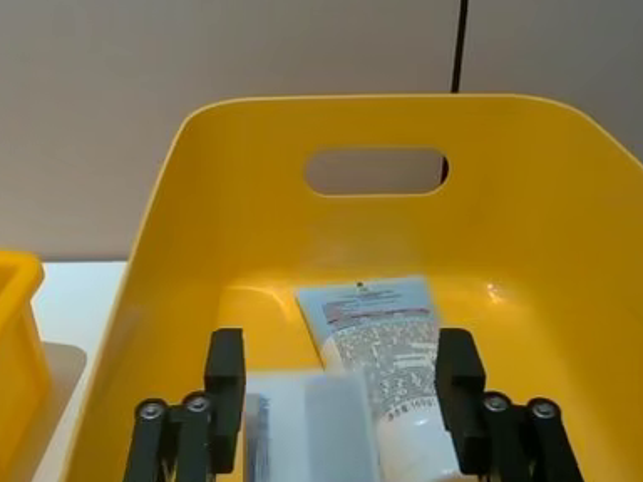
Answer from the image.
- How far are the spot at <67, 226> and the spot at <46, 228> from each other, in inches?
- approx. 0.6 inches
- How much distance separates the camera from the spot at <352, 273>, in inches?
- approx. 15.6 inches
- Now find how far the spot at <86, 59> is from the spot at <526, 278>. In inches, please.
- approx. 10.8 inches
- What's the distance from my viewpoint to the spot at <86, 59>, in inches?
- approx. 13.8 inches
